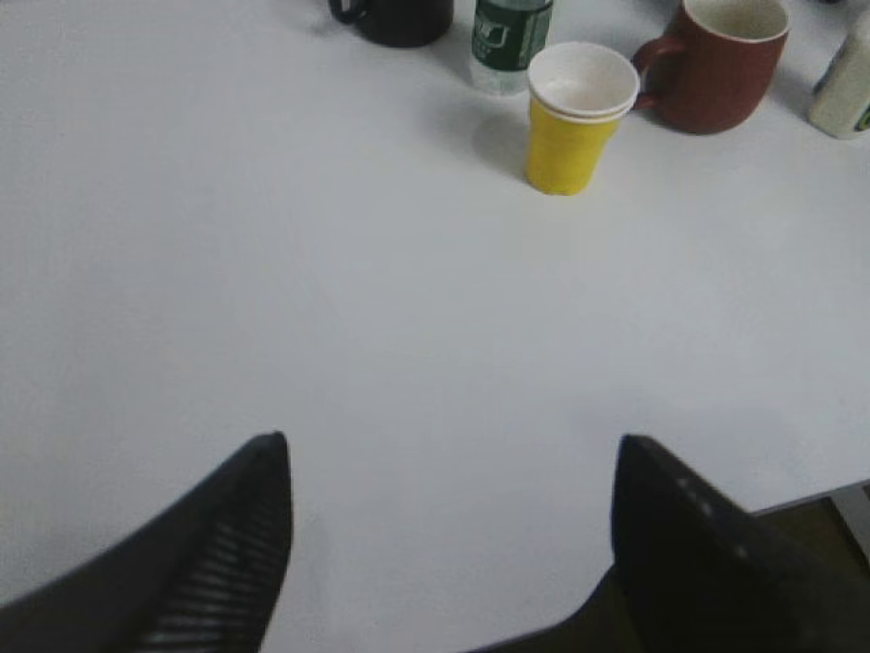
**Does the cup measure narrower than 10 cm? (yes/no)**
Yes.

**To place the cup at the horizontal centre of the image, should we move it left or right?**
Left.

